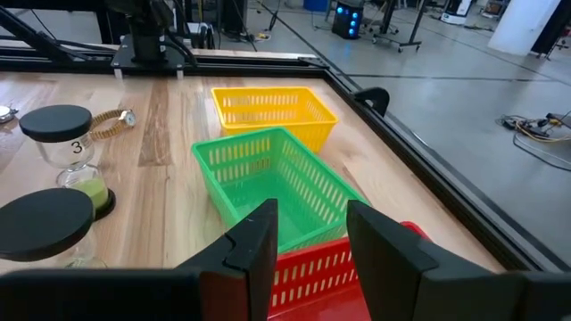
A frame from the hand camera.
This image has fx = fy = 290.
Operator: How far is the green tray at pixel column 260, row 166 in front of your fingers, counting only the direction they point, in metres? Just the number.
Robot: 0.236
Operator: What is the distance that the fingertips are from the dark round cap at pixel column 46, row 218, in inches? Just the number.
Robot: 5.7
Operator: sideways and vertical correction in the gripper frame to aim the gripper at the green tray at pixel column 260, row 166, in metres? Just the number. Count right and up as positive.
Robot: [-0.041, -0.075]
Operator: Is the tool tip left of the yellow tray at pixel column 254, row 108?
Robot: no
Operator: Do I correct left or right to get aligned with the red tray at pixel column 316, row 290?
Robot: right
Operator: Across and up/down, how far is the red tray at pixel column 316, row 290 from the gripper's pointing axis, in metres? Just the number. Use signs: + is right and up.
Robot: [0.014, -0.123]
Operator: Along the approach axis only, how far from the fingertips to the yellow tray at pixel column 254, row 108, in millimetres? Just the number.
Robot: 348
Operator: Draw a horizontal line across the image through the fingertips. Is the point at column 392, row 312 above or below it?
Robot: below
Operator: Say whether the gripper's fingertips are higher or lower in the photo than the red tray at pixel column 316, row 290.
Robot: higher
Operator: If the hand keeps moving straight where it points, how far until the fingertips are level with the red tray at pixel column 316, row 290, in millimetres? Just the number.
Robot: 87
